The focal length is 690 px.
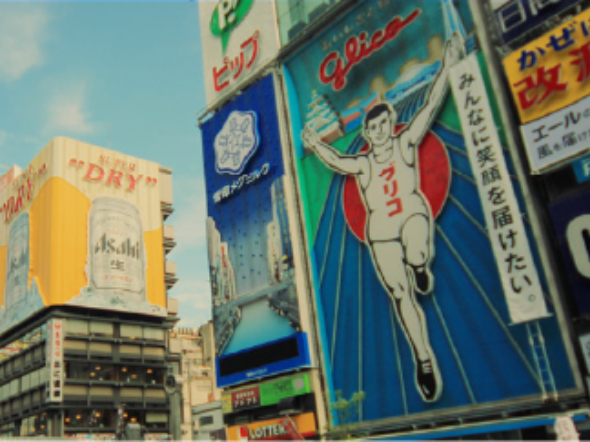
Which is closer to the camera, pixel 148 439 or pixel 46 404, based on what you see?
pixel 148 439

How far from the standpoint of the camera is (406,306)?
3760 centimetres

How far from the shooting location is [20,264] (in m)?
76.3

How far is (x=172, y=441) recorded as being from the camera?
2687 inches

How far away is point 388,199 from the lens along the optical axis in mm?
39396

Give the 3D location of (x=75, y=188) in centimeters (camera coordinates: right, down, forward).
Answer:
(-2471, -370, 7543)

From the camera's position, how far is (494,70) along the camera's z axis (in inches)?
1386

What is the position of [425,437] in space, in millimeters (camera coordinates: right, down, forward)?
(6361, 10759, 35332)

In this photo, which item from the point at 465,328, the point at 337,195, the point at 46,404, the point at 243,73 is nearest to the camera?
the point at 465,328

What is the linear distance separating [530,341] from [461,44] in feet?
50.4

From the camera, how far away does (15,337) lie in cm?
7637

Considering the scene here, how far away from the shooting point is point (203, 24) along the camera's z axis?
190 feet

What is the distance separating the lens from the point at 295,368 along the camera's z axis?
42.0m

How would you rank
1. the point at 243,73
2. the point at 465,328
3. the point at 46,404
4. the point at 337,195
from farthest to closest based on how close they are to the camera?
the point at 46,404
the point at 243,73
the point at 337,195
the point at 465,328

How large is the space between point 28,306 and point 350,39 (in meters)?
48.2

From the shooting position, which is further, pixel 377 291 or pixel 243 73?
pixel 243 73

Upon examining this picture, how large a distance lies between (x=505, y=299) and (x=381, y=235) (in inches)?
318

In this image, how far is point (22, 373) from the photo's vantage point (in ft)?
239

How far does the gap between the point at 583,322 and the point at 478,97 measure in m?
11.6

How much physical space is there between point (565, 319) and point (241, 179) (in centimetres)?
2490

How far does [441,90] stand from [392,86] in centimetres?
364

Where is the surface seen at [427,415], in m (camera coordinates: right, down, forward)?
(6.52, 9.78, 35.73)
